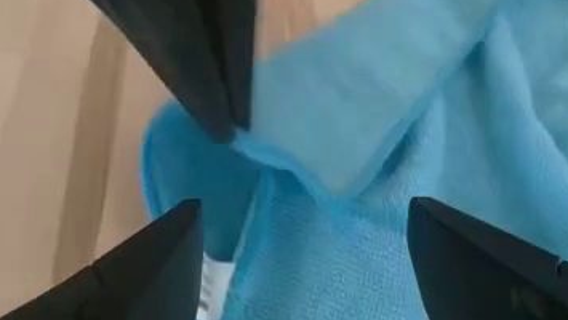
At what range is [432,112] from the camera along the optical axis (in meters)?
0.219

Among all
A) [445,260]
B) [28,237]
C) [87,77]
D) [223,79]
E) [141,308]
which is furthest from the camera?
[87,77]

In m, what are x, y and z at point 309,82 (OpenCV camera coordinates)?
(0.010, -0.030, 0.202)

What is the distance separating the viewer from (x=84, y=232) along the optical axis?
187 millimetres

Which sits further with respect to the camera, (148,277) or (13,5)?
(13,5)

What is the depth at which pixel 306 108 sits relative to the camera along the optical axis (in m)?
0.195

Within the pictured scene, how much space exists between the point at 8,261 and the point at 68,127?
0.187 feet

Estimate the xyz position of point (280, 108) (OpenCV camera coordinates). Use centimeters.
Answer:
(-0.2, -2.0, 19.3)

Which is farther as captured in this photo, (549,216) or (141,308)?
(549,216)

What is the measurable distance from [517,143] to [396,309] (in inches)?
3.51

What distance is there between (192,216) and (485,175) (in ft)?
0.515

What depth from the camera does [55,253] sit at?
0.598 feet

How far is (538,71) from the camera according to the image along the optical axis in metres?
0.248

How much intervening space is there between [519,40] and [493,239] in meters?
0.199

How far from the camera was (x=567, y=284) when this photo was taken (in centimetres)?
7.0

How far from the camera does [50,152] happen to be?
0.200 meters

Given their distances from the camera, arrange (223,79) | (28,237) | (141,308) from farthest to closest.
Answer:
1. (28,237)
2. (223,79)
3. (141,308)

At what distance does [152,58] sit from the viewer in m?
0.130

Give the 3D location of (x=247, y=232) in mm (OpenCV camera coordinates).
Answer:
(-13, 24, 177)

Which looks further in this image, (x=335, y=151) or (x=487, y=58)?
(x=487, y=58)

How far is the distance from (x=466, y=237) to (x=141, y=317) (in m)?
0.052

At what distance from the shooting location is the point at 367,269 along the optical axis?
18.6 cm
